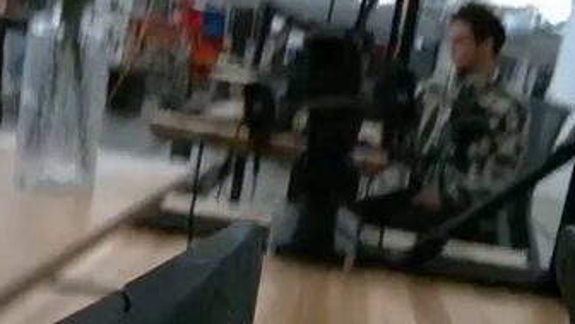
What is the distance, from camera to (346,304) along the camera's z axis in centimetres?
65.2

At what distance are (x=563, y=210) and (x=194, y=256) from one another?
0.767m

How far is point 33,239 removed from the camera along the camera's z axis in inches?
13.14

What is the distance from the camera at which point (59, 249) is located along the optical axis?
324 mm

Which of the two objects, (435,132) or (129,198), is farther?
(435,132)

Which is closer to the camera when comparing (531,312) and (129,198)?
(129,198)

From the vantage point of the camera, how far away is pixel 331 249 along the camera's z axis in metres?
0.785

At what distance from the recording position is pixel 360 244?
2.660 feet

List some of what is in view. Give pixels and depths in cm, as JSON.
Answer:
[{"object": "person", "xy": [476, 126], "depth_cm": 185.8}]

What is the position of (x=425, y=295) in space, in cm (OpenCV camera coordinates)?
(17.9, 17.3, 70.2)

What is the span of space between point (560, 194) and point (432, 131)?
1.230 meters

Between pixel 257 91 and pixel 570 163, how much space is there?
44.7cm

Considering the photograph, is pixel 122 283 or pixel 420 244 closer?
pixel 122 283

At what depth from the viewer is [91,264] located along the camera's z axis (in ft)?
2.219

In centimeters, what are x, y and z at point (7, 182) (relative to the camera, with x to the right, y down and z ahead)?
(-20.1, 1.5, 43.5)

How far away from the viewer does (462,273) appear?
2.531 feet

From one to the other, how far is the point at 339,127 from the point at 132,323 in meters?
0.563

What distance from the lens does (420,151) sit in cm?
197.9
